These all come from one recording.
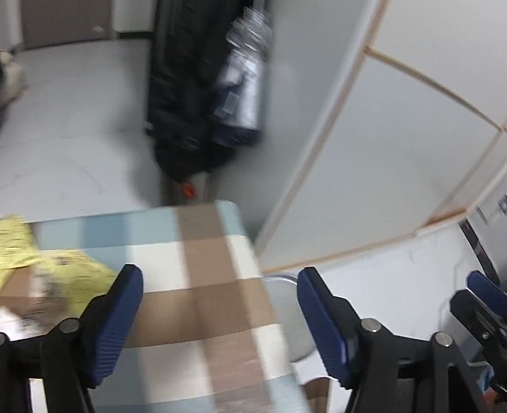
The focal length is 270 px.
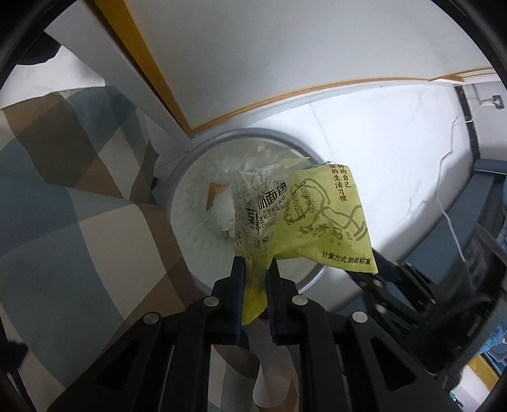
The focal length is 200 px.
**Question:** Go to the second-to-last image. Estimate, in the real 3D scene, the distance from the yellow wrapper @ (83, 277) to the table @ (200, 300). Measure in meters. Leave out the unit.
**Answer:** 0.13

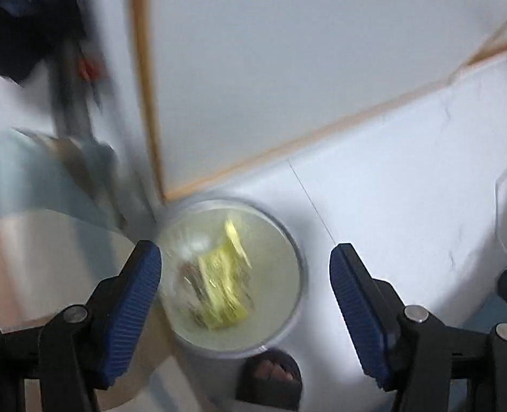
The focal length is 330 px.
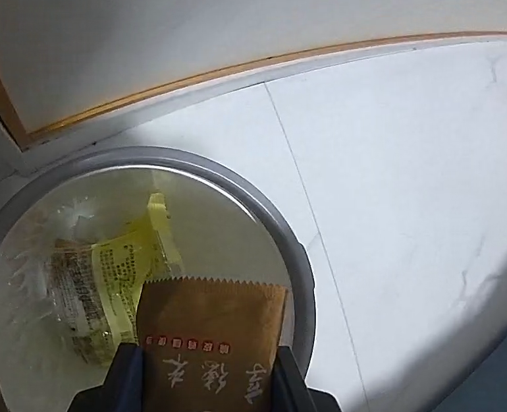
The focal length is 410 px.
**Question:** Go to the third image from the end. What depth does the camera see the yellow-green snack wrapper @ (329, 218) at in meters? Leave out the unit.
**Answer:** 0.10

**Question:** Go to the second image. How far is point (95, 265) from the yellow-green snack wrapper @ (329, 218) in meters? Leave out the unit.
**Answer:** 0.15

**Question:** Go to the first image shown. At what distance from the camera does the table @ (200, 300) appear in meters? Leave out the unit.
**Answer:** 0.29

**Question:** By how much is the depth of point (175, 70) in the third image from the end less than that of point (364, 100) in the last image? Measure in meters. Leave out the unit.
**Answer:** 0.45

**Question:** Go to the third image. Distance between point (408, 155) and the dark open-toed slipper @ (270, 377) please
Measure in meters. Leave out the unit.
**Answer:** 0.60

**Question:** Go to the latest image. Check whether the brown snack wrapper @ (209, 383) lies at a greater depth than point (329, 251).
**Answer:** no

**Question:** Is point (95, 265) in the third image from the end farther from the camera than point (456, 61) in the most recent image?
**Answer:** no

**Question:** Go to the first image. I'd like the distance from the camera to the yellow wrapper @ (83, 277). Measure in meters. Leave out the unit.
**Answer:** 0.24

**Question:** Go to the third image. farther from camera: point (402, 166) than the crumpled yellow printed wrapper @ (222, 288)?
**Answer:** yes

